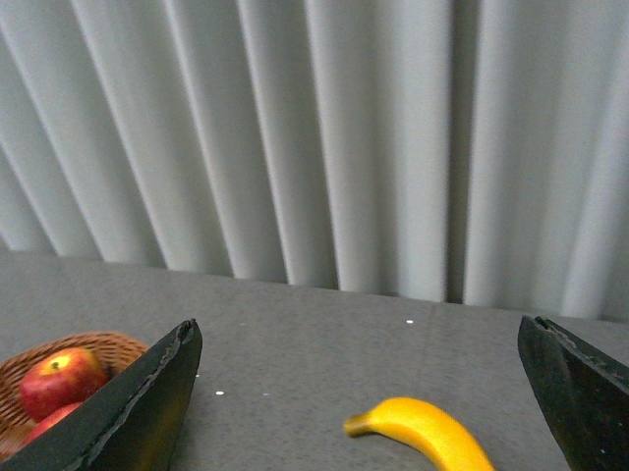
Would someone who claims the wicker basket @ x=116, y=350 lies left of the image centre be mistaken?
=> No
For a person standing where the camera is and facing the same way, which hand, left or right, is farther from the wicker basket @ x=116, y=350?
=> Right
